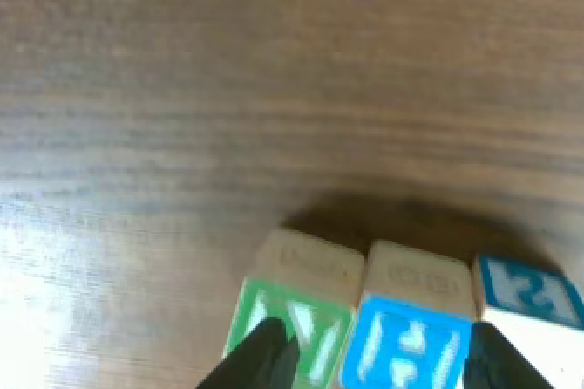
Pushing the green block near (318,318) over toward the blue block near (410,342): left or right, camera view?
right
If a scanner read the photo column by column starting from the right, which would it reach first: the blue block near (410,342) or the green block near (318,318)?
the blue block
